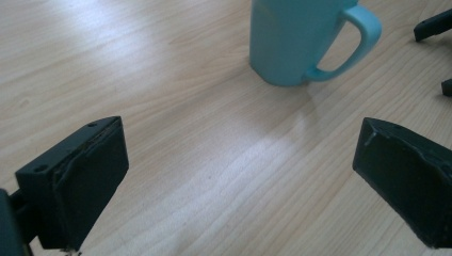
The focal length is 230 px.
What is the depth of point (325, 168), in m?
0.20
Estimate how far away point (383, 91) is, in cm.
24.8
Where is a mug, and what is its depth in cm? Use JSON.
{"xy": [296, 26], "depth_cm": 17.8}
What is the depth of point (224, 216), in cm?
17.4
